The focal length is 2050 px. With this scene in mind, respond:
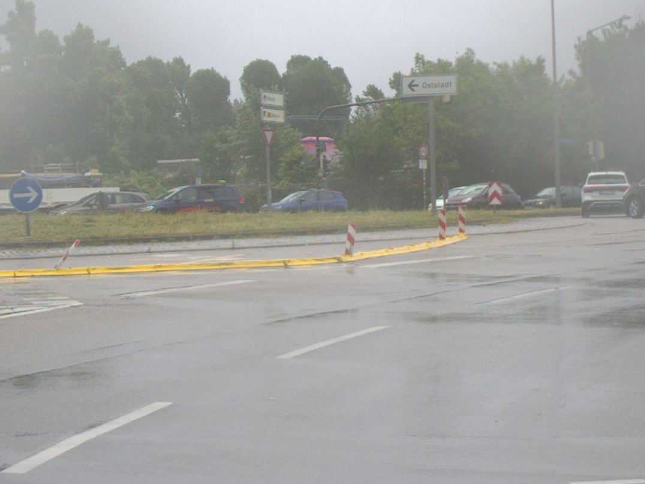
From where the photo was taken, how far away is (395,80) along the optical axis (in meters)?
45.3

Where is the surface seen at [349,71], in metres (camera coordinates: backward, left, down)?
(-44.97, -0.59, -3.71)

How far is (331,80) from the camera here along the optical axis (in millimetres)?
45515

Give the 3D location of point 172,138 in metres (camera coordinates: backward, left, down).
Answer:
(-34.98, 2.56, -1.74)

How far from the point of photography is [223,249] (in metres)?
33.4

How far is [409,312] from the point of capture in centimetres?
4565

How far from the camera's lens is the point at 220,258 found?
100 feet

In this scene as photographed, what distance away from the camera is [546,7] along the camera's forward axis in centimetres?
4536

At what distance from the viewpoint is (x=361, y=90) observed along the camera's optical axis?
45.5m

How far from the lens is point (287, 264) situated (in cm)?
2878

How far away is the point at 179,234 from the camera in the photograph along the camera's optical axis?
3541cm

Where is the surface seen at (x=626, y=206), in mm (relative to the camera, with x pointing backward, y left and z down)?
(-69237, -10218, -1210)
